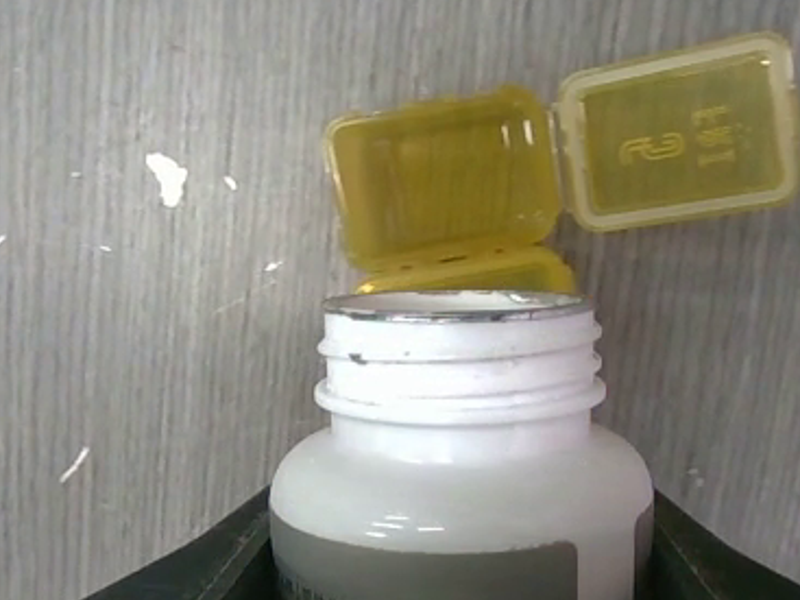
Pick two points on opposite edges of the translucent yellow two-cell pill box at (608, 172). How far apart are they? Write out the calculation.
Real span: about 8.0 cm
Endpoints: (342, 226), (798, 135)
Apparent span = sqrt((798 - 342)^2 + (226 - 135)^2) = 465 px
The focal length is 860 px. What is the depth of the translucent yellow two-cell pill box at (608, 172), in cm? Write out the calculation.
Distance from the camera = focal length * real span / apparent span = 860 * 8.0 / 465 = 14.8 cm
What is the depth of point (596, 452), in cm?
10.3
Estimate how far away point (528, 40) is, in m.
0.172
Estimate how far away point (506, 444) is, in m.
0.097
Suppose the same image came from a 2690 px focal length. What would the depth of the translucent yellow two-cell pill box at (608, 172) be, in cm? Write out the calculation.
Distance from the camera = focal length * real span / apparent span = 2690 * 8.0 / 465 = 46.3 cm
